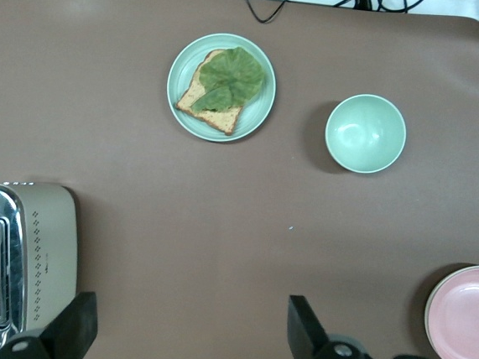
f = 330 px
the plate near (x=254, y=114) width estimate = 20 centimeters
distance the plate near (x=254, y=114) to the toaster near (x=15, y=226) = 43 centimeters
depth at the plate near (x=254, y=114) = 60 centimeters
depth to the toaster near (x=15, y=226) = 46 centimeters
